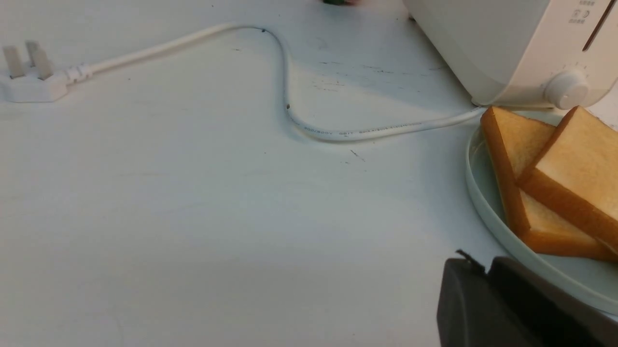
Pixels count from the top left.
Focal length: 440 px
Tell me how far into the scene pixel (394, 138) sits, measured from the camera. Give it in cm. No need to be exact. 33 cm
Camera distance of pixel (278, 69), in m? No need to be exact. 0.37 m
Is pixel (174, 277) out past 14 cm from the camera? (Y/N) Y
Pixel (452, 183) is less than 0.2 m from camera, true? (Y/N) N
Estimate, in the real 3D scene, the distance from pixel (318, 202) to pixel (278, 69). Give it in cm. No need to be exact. 15 cm
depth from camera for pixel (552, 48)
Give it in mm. 327 mm
